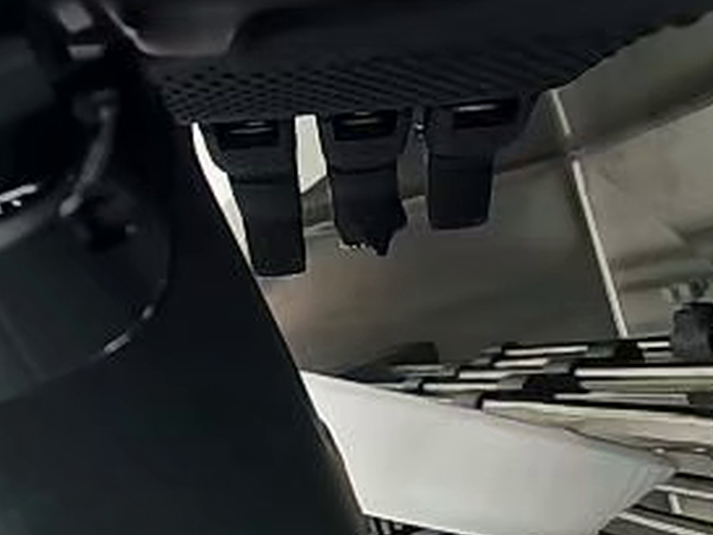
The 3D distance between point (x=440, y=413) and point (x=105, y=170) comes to 13.9cm.
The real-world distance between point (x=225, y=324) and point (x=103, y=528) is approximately 1.8cm.
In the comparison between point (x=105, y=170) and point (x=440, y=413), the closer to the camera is point (x=105, y=170).
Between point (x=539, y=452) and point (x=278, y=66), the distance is 14.3cm.
